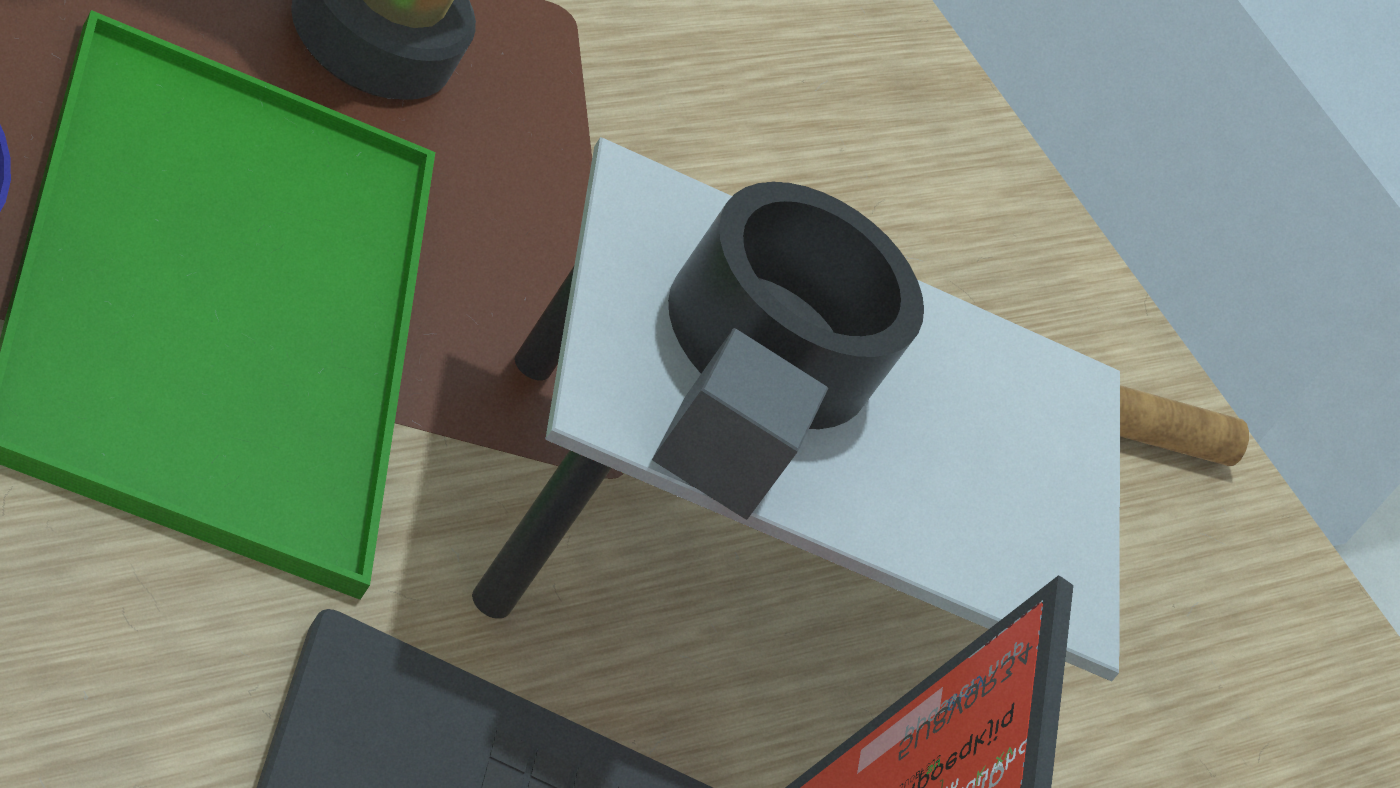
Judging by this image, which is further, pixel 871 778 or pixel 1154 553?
pixel 1154 553

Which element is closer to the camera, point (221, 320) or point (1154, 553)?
point (221, 320)

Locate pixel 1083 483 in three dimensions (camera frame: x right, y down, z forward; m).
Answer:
(0.170, 0.040, 1.698)

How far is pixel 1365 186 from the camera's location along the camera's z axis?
2.807 m

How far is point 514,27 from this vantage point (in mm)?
1931

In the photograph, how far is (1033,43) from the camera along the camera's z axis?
9.941ft

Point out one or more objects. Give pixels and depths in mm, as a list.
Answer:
- tray [215,307]: 1691 mm

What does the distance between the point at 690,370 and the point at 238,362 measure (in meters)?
0.204

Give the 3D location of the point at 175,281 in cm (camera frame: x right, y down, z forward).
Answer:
(-23.1, -4.9, 168.9)

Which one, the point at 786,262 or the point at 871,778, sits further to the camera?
the point at 786,262

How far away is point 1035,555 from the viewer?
64.92 inches

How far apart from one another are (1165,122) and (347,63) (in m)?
1.231

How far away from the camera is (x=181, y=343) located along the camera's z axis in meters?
1.666

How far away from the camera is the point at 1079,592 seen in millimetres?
1646

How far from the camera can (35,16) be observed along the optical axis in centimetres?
176.7

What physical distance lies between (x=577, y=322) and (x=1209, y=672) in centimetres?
41.8

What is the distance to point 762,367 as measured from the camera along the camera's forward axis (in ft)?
5.153

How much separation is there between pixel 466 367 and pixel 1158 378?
423mm
